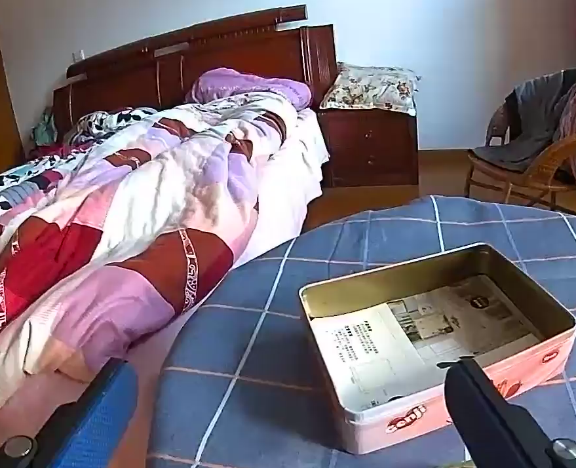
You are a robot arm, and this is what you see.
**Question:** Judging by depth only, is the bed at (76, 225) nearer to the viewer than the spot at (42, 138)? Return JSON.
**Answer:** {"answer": true}

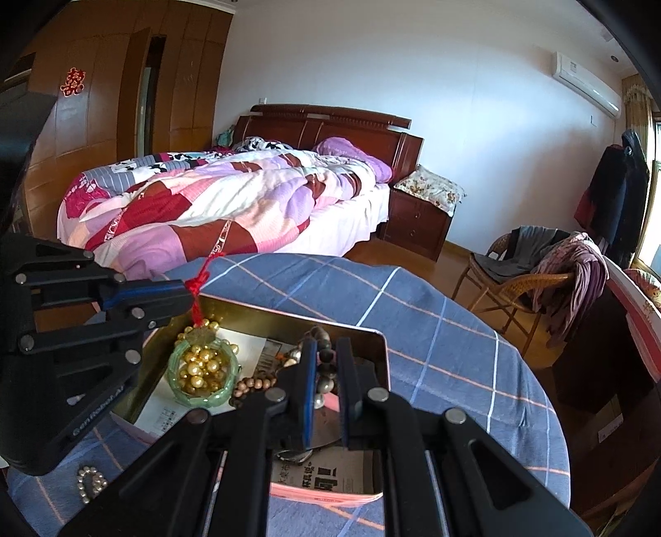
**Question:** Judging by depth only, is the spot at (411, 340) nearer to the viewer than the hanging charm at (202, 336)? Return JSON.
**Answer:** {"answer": false}

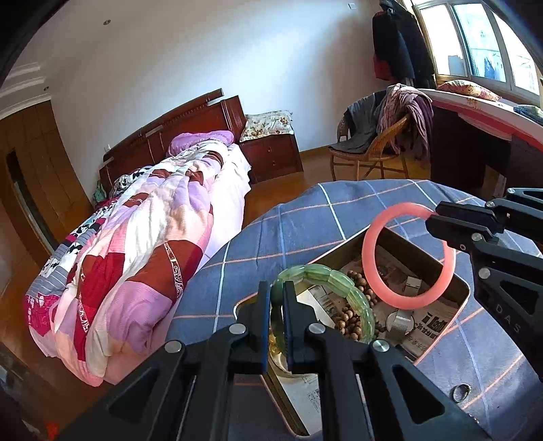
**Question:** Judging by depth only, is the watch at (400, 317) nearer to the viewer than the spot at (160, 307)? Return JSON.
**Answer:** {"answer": true}

